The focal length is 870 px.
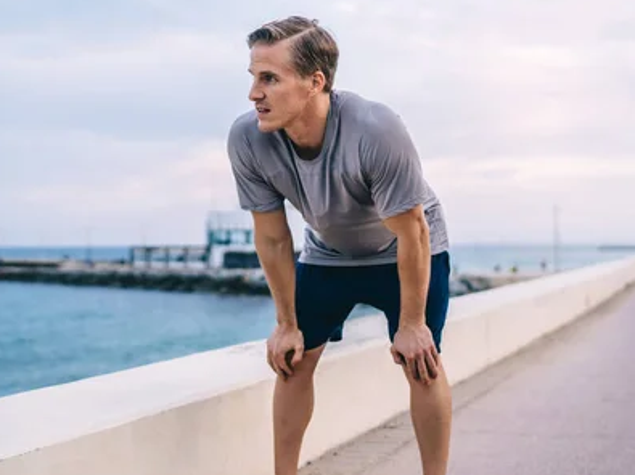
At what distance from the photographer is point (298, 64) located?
2.54 meters

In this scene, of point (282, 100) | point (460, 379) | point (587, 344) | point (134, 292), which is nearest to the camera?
point (282, 100)

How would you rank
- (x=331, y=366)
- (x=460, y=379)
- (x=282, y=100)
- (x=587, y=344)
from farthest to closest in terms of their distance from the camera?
(x=587, y=344), (x=460, y=379), (x=331, y=366), (x=282, y=100)

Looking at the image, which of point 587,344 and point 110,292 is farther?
point 110,292

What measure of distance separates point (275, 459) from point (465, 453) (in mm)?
1433

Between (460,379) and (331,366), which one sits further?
(460,379)

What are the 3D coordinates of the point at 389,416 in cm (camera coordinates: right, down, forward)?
(39, 97, 471)

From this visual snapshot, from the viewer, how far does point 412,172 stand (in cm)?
255

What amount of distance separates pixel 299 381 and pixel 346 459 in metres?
1.07

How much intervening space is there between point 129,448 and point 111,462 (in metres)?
0.09

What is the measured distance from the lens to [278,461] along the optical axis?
296 cm

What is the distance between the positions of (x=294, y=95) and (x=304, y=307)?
788 mm

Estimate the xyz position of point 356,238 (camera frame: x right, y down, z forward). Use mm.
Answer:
(127, 3, 2862)

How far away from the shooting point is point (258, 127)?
2.71 meters

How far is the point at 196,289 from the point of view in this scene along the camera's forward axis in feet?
205

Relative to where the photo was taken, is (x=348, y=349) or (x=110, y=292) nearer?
(x=348, y=349)

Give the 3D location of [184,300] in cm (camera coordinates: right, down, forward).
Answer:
(-869, 413, 5623)

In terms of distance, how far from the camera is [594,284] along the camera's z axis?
1351 cm

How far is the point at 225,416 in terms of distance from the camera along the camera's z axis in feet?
10.2

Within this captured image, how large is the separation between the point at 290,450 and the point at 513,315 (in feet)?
17.0

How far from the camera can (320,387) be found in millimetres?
3886

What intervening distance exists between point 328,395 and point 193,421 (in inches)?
47.6

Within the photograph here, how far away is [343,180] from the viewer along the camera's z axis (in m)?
2.64
